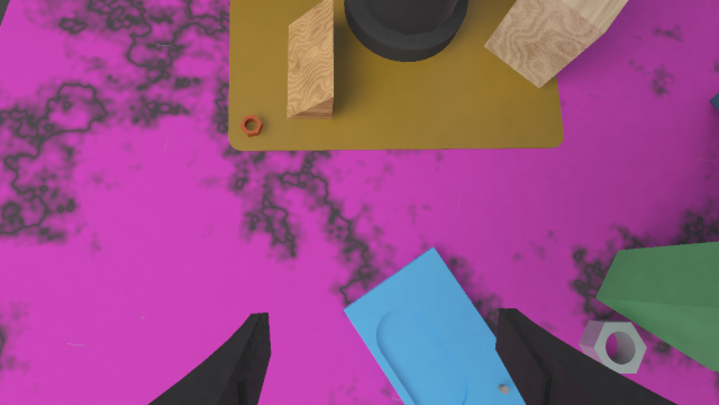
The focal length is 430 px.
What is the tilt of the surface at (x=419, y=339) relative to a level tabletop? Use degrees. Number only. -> 0
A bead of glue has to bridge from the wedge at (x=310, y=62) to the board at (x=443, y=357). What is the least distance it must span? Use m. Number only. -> 0.114
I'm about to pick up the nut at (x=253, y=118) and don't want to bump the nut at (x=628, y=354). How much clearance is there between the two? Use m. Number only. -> 0.263
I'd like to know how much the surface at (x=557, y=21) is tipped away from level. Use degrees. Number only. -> 90
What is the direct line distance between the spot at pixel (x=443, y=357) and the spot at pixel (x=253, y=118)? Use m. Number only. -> 0.203
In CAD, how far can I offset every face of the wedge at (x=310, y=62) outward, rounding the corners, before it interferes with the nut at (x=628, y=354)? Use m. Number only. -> 0.229
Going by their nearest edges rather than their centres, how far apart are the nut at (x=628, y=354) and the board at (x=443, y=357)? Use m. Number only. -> 0.047
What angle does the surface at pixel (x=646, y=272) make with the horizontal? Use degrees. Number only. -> 90
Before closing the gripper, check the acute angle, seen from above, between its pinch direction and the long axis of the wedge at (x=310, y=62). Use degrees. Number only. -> 90
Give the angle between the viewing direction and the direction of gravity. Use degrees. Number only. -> 11
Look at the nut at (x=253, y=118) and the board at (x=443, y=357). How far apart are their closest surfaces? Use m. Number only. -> 0.130
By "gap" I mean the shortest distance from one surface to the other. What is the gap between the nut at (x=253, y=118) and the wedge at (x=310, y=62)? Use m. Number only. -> 0.017
